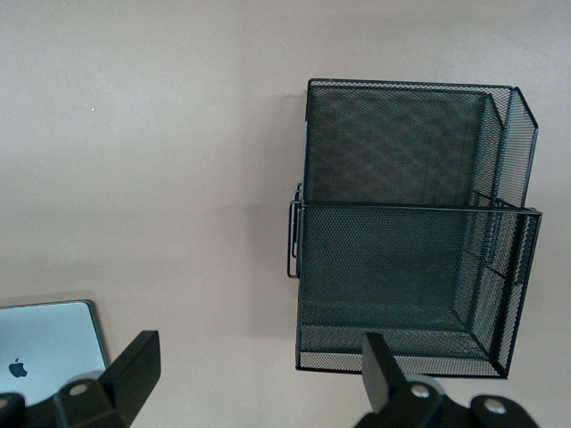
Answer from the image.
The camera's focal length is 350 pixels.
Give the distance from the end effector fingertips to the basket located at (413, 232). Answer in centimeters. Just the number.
39.8

